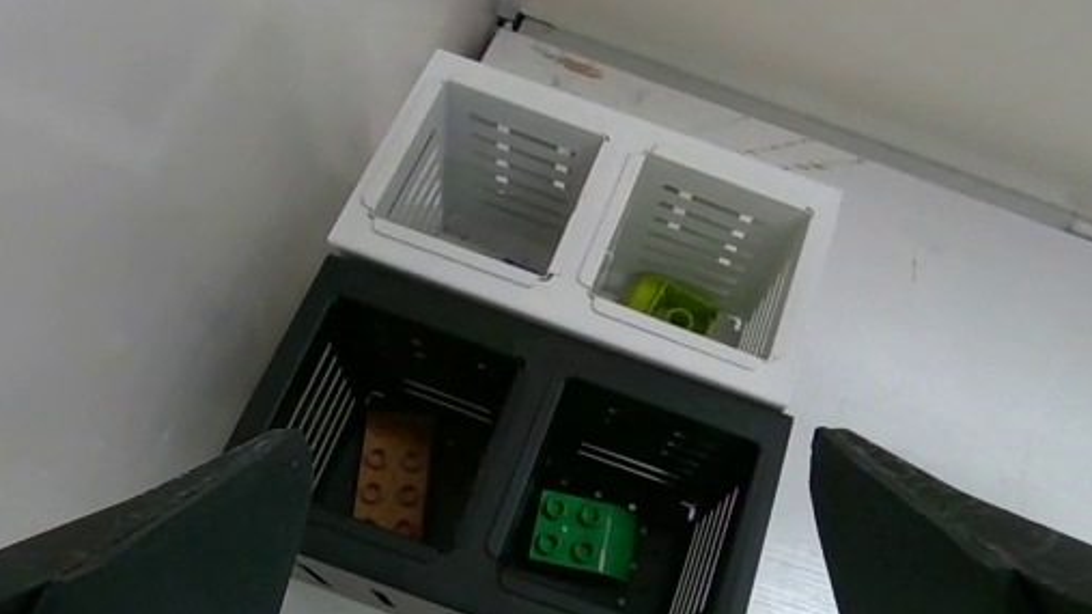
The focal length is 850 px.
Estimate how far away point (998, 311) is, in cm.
50.1
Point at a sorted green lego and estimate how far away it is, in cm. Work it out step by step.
Location: (655, 294)
Edges: (631, 286), (713, 318)
Size in pixels = √((713 - 631)² + (318 - 286)²) = 88 px
True size ≈ 4.5 cm
Depth = focal length · true size / size in pixels = 850 · 4.5 / 88 = 43.5 cm
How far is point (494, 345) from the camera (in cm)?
31.3
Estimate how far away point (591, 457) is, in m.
0.39
